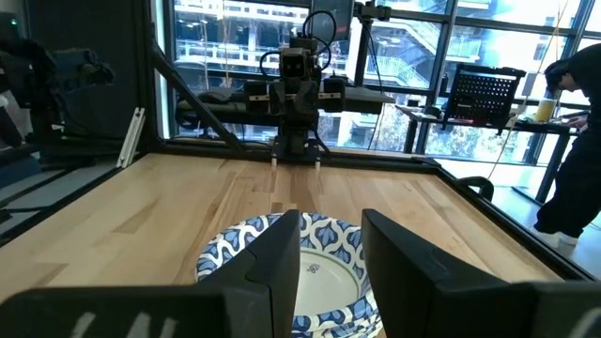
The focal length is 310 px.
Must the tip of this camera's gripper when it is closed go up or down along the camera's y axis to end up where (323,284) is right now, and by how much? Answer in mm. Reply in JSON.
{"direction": "down", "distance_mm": 104}

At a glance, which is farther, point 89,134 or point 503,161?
point 503,161

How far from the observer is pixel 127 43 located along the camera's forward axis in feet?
2.21

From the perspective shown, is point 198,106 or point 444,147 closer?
point 198,106

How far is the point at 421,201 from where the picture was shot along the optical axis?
61.6 centimetres

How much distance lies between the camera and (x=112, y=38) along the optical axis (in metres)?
0.68

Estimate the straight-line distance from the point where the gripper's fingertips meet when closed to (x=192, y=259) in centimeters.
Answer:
32.1

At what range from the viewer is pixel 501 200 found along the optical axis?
2886 mm

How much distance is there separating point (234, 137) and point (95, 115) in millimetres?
348

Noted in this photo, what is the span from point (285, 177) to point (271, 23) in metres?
3.20

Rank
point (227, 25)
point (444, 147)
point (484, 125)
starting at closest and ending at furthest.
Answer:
point (484, 125)
point (227, 25)
point (444, 147)

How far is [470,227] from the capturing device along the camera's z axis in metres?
0.53

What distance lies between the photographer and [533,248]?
46.5 cm

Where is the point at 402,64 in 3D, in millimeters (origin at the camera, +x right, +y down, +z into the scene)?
(1139, -1242, 3595)

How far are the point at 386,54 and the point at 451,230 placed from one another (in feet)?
11.28

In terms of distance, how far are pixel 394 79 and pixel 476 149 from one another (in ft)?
4.56

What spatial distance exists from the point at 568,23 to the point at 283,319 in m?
5.01

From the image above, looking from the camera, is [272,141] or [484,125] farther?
[484,125]

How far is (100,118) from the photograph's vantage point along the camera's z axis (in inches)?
29.35

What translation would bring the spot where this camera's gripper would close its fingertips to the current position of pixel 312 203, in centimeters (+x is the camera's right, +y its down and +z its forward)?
(0.1, 4.4, 45.2)

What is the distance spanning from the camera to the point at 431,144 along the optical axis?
12.552 feet

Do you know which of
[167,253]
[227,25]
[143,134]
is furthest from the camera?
[227,25]

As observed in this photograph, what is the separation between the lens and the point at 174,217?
0.47 m

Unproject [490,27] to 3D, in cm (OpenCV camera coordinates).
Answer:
(215.1, -165.0, 351.7)

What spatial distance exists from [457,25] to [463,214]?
145.89 inches

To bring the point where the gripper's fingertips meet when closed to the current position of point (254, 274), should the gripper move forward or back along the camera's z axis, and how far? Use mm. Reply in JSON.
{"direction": "back", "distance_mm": 48}

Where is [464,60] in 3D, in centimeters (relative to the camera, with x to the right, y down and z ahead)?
(189.7, -130.3, 362.7)
